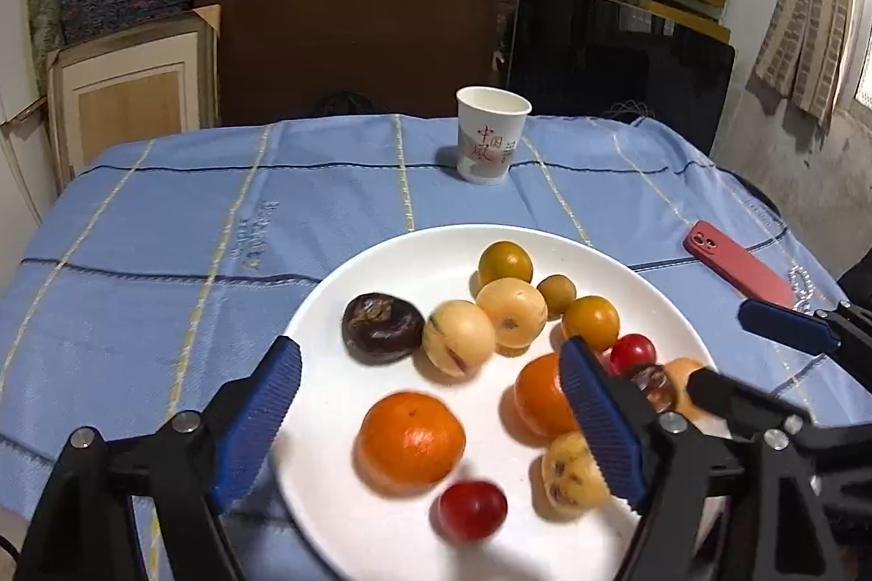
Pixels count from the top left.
The paper cup seen at (x=493, y=116): how wide? About 6.1 centimeters
What is the direct line distance between the paper cup seen at (x=493, y=116) and the orange fruit seen at (x=411, y=442)? About 28.1 centimeters
From the camera, how far is the white plate seen at (x=378, y=535)? About 13.9 centimeters
what is distance of the red phone seen at (x=705, y=241) to the camera About 34.4 centimeters
